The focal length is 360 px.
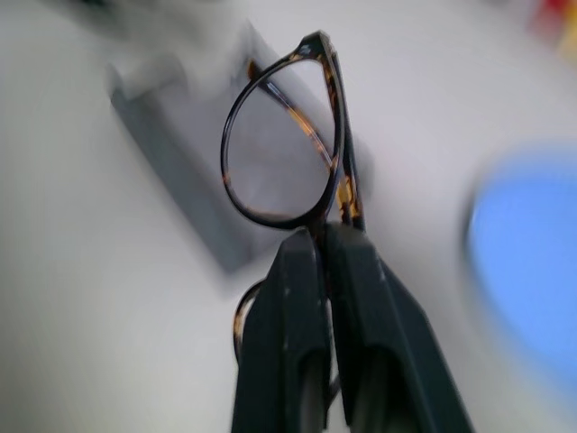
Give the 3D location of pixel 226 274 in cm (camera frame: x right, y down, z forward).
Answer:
(-3.4, 3.4, 21.0)

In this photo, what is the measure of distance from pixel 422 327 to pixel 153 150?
22.3cm

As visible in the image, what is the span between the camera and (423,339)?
0.201 feet

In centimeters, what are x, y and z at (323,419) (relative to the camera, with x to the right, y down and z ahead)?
(0.7, 3.8, 6.6)

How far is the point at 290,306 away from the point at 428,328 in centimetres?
2.5

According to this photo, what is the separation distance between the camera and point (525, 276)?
0.783 ft

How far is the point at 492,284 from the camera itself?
22.9cm

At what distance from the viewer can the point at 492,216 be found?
256mm

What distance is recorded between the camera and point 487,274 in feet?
0.760

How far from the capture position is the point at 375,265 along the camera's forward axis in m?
0.069

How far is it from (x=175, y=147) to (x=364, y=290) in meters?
0.210

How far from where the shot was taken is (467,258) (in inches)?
9.52

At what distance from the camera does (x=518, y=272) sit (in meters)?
0.239

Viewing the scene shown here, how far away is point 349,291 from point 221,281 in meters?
0.153

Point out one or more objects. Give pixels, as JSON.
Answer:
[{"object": "glasses", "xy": [284, 150]}]
